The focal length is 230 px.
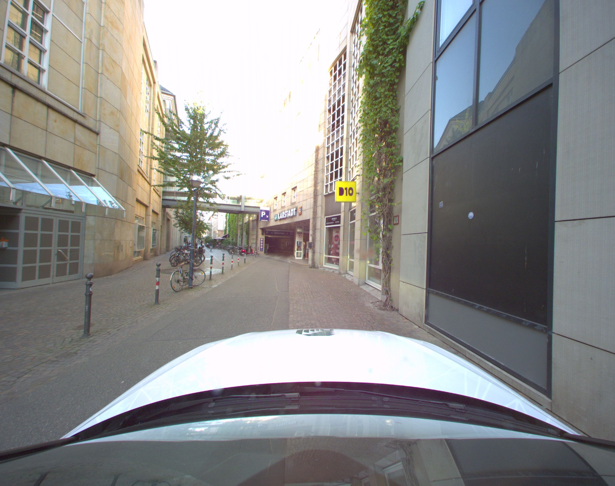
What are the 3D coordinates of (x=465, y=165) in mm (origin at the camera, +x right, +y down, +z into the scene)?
(2236, -1085, 3349)

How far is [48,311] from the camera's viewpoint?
4.96m

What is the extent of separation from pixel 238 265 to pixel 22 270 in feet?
31.4

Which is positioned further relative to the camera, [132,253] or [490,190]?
[132,253]

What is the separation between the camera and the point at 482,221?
298 centimetres

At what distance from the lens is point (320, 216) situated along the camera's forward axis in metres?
14.6

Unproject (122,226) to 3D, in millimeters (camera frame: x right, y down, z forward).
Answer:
(-8748, -706, 10638)

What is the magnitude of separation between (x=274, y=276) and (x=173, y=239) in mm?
33711

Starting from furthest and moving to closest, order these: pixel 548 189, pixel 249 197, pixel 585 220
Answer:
pixel 249 197
pixel 548 189
pixel 585 220

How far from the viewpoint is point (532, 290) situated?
2316mm

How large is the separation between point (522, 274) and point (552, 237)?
49cm

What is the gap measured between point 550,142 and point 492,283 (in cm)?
157

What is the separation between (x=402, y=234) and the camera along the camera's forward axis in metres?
5.24

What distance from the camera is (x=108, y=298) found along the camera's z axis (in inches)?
244

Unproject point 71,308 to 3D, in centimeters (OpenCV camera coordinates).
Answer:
(-543, 149, 519)

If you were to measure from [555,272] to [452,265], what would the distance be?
4.68 feet

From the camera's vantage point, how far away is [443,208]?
3765 millimetres

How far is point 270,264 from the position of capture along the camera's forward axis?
1653cm

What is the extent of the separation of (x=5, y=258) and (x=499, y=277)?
11.8 meters

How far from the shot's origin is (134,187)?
12443 millimetres

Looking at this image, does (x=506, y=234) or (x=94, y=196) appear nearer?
(x=506, y=234)

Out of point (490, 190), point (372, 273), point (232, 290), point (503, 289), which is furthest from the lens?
point (372, 273)

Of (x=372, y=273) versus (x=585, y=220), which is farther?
(x=372, y=273)
